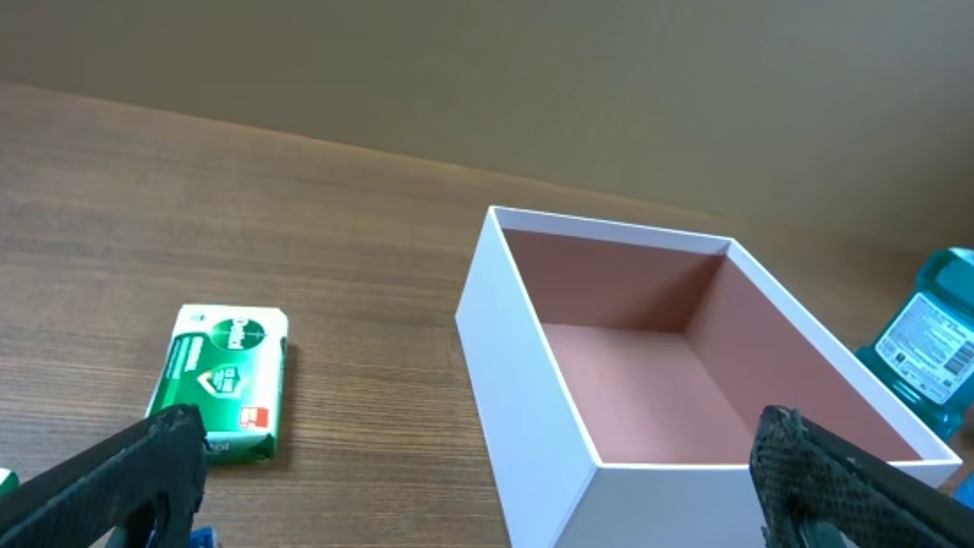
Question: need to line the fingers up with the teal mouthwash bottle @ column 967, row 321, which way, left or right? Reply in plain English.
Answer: To line up with the teal mouthwash bottle @ column 967, row 321, the gripper must shift right.

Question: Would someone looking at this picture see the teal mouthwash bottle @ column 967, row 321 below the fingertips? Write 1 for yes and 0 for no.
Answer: 0.

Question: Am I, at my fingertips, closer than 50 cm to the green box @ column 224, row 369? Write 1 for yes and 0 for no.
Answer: 1

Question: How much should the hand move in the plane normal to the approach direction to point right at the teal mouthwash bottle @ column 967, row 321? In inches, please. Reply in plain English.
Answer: The sideways and vertical offset from the gripper's axis to the teal mouthwash bottle @ column 967, row 321 is 12.9 in right and 5.9 in down.

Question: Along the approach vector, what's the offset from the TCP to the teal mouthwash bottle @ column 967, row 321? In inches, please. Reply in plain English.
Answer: Along the gripper's pointing direction, the teal mouthwash bottle @ column 967, row 321 lies ahead of the fingertips by 9.7 in.

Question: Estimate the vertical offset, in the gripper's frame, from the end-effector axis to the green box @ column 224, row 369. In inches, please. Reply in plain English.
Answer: For the arm to point straight at the green box @ column 224, row 369, its up/down shift in the end effector's frame is 4.3 in down.

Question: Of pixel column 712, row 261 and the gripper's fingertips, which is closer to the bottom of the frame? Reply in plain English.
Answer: The gripper's fingertips are closer to the bottom edge than pixel column 712, row 261.

